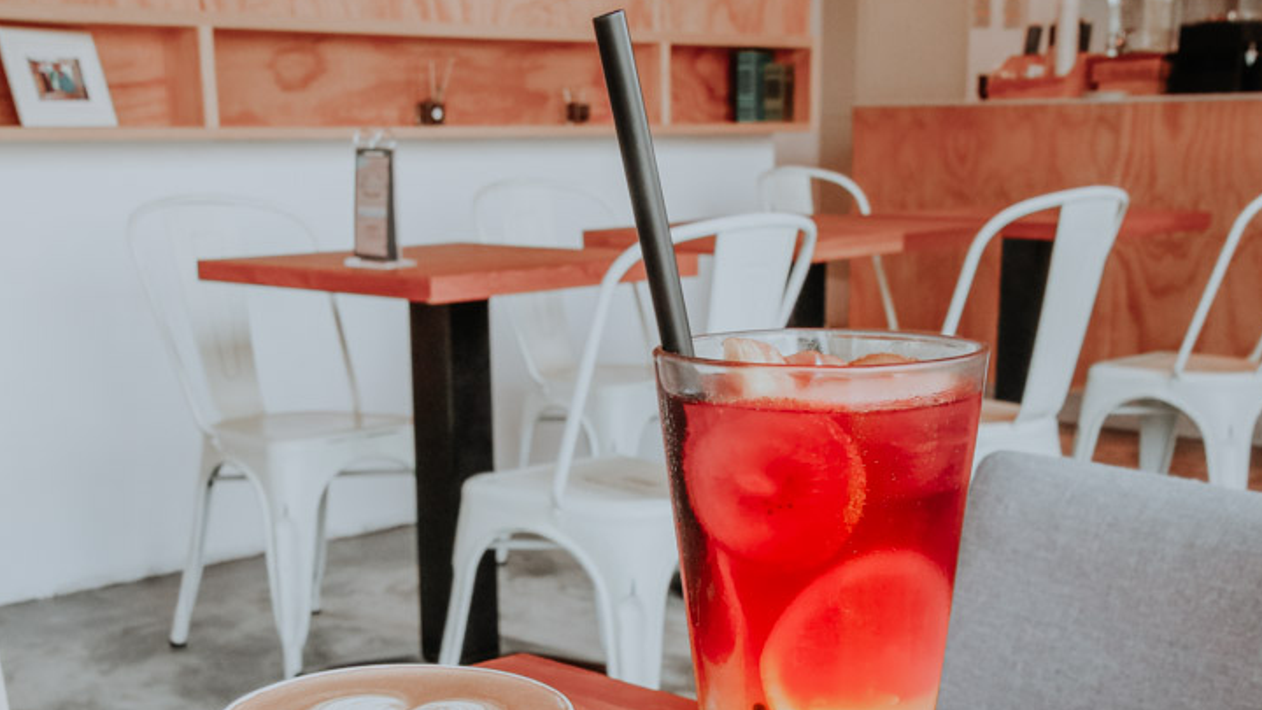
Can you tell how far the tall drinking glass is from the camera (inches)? Around 23.6 in.
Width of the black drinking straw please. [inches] Probably around 0.3 in.
